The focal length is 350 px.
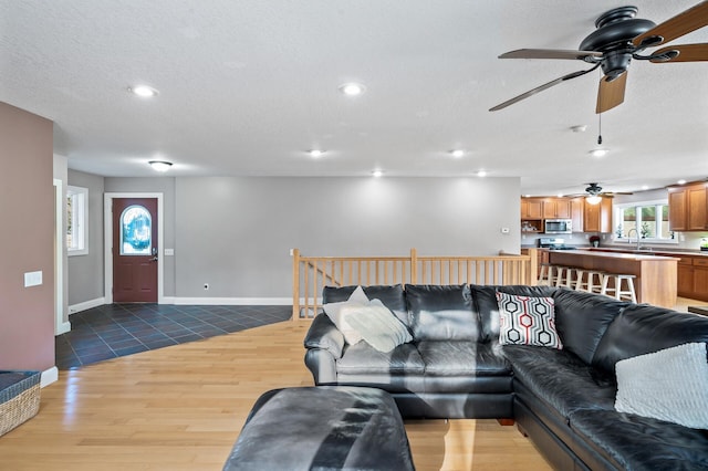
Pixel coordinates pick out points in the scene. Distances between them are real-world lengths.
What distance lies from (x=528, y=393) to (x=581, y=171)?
5380mm

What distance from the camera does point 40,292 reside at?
332cm

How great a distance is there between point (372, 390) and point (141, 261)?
6.28 metres

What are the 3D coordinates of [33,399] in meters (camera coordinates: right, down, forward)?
(-2.52, 1.29, 2.75)

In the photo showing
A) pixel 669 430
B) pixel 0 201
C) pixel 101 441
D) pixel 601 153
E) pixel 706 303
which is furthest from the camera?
pixel 706 303

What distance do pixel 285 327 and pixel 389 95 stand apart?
12.0ft

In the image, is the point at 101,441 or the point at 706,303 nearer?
the point at 101,441

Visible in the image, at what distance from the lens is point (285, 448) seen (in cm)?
159

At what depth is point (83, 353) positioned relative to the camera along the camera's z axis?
411 centimetres

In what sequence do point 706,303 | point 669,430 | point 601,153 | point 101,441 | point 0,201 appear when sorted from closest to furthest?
point 669,430 < point 101,441 < point 0,201 < point 601,153 < point 706,303

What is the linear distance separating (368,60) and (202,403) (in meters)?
2.99

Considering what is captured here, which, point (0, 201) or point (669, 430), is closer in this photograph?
point (669, 430)

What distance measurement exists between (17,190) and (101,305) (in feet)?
14.0

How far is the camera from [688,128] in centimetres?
379

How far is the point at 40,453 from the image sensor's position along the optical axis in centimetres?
230

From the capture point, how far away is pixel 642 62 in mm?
2352

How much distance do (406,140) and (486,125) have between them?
0.96m

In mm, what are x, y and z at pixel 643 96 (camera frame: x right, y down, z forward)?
(2414, -1158, 2920)

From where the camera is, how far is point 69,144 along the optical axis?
172 inches

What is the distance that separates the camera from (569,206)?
33.8 ft

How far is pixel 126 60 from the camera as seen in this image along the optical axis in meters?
2.30

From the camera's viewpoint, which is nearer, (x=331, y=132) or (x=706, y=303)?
(x=331, y=132)

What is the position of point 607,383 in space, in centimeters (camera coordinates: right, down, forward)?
(158, 92, 218)
